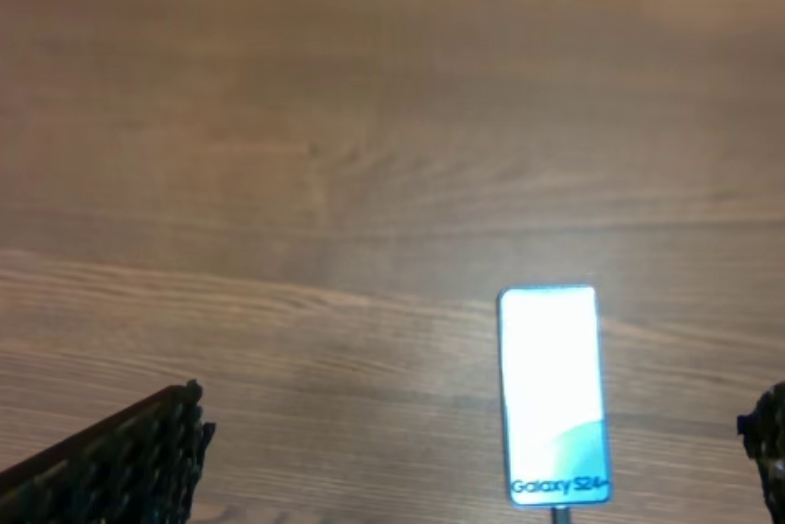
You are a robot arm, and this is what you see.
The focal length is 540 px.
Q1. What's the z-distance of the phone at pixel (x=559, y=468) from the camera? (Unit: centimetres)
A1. 39.2

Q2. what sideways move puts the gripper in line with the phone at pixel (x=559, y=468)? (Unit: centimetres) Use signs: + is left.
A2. -7.3

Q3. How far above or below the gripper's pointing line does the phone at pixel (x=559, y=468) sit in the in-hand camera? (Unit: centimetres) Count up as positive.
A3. -25.8

